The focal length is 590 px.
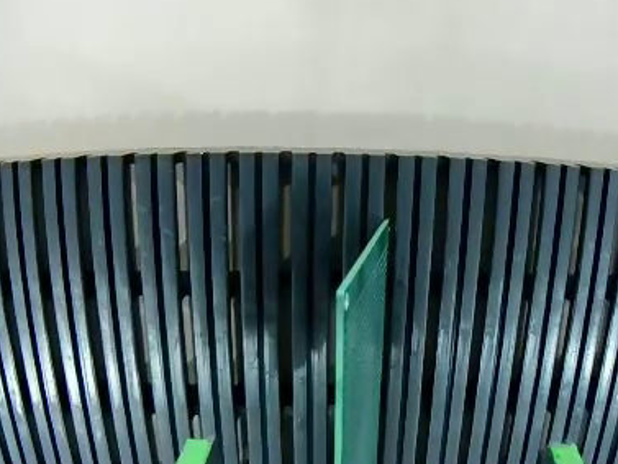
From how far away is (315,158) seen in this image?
0.581 ft

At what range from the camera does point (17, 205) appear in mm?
180

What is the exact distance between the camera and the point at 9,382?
0.188m

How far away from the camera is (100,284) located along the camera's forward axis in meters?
0.182

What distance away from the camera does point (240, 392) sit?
0.195 meters

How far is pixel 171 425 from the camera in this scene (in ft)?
0.632

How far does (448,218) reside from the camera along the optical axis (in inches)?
7.02

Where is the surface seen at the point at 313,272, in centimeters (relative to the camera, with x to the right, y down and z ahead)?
(0.1, 1.3, 18.2)

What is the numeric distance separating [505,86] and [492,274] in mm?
66

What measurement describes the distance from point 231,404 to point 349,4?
0.456 feet

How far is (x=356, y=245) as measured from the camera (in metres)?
0.180

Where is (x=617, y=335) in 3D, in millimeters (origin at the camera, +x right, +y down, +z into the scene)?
(108, 35, 184)

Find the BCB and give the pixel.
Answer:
(363,409)

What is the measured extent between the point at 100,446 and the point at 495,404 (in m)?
0.143

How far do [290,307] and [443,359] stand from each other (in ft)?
0.175
